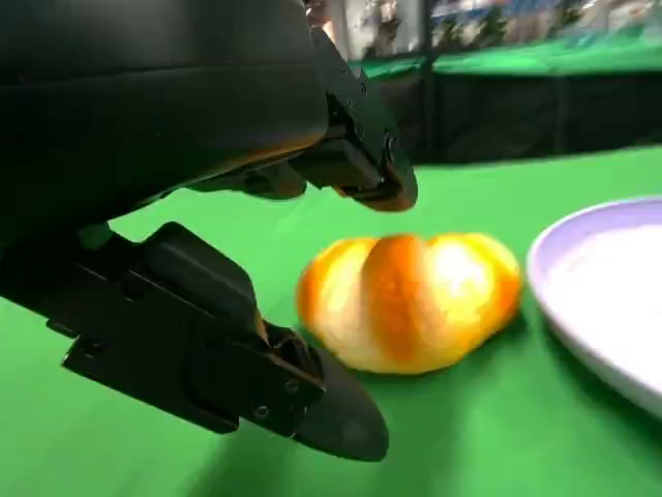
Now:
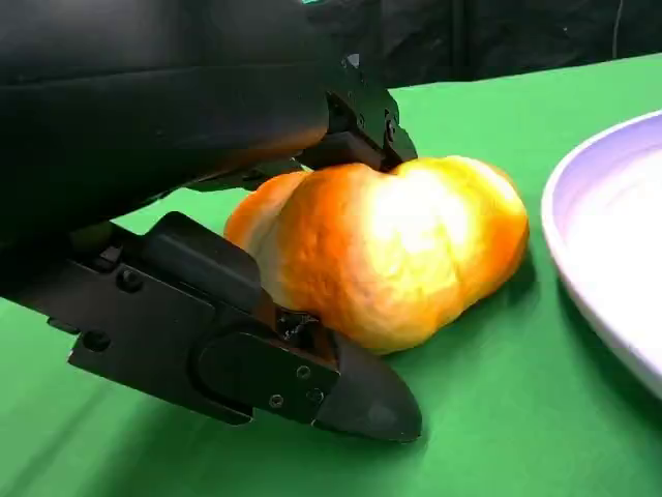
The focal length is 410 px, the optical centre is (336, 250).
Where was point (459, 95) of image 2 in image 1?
[442, 178]
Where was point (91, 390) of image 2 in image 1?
hidden
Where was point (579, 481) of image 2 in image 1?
[570, 445]
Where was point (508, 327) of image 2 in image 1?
[510, 355]
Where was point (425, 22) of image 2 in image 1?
[402, 110]
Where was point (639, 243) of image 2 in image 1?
[593, 298]
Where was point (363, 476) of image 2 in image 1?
[427, 452]
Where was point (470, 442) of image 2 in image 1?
[496, 427]
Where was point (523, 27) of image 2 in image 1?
[485, 121]
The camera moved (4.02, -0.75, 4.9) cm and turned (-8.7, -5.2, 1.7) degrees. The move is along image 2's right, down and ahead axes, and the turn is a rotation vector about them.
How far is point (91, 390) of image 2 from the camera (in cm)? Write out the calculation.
In image 1: hidden, so can't triangulate
Depth: about 14.5 cm
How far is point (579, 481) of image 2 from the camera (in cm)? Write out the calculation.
In image 1: (570, 445)
Lens distortion: small
With the camera's turn undone = (570, 445) rotated by (8.7, 5.2, -1.7) degrees = (611, 375)
Shift in y = 375 - 481 = -106 px
Pixels from centre = 375 - 250 = 125 px
Depth = (focal length * move down - pixels from centre * move ahead) / shift = (410 * (-0.75) - 125 * 4.9) / (-106) = (-307.5 - 612.5) / (-106) = -920 / (-106) = 8.7 cm
